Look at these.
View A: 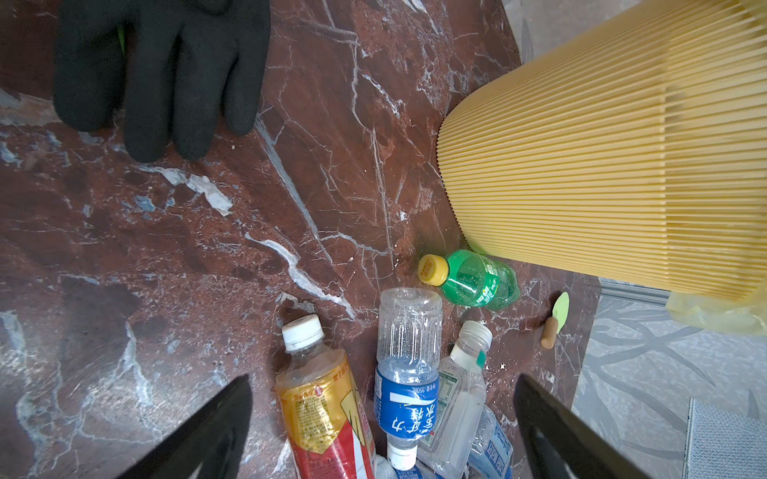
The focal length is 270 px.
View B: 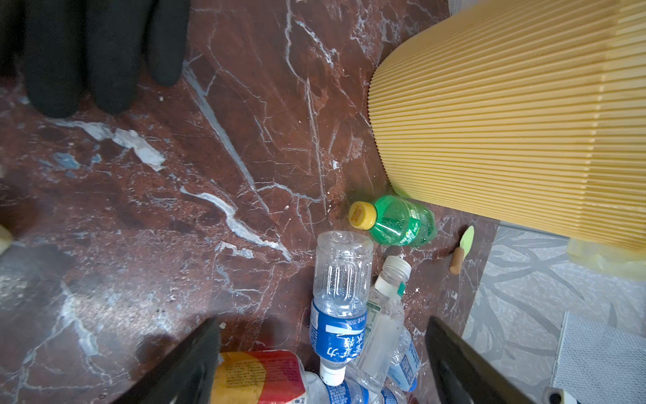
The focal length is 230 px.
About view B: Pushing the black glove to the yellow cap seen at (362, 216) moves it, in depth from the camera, farther
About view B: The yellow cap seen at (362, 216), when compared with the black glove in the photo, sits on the right.
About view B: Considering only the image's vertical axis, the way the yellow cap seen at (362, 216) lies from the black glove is down.
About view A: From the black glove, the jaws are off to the right as seen in the photo.
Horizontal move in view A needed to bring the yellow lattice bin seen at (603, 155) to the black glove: left.
